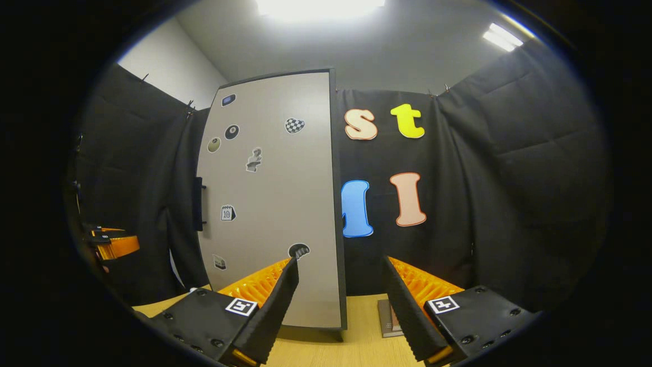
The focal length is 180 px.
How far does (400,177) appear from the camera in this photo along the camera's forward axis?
862mm

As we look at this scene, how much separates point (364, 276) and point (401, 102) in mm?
1183

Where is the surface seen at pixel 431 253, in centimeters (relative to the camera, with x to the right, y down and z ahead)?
(52.5, 39.8, 71.6)

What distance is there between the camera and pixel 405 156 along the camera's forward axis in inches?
34.75

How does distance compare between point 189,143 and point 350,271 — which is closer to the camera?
point 189,143

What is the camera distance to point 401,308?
79mm

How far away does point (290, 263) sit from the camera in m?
0.14

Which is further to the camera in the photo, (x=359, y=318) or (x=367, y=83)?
(x=367, y=83)

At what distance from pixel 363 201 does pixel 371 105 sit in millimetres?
671

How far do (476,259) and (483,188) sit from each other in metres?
0.39

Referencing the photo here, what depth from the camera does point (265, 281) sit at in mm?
104

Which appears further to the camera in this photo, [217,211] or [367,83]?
[367,83]

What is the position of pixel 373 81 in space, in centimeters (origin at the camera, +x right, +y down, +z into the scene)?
(35.0, -88.2, 112.1)

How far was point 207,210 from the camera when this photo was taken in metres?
0.38

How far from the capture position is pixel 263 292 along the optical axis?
8.8cm

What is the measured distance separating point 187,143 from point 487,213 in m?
1.24

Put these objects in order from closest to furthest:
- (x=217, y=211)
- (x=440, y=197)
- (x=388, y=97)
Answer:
(x=217, y=211) < (x=440, y=197) < (x=388, y=97)

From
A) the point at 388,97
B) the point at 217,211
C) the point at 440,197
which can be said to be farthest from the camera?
the point at 388,97

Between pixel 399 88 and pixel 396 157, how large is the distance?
0.69 metres

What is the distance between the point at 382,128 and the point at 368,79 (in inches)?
23.07

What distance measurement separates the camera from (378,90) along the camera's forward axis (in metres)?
1.02

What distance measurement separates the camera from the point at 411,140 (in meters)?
0.90

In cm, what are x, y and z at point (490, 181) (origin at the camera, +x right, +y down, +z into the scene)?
(78.1, -1.3, 58.0)
